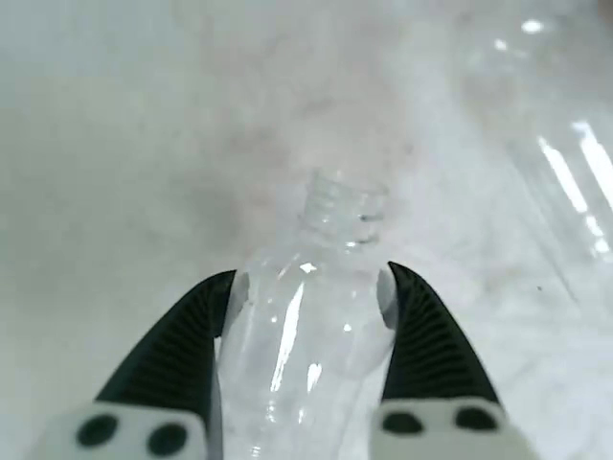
> At what distance from the camera does pixel (423, 263) appear? I need it in cm. Roughly is fine. Tell me briefly.
Roughly 14 cm from the viewpoint.
> How far is pixel (388, 217) from me, looking through this camera? I need it in cm. Roughly is fine. Tell me briefly.
About 13 cm.
> Camera distance of pixel (80, 153)? I need it in cm. Roughly is fine. Tell me briefly.
That's 13 cm.
> Is it more than 30 cm from the camera to pixel (537, 357)?
Nope.
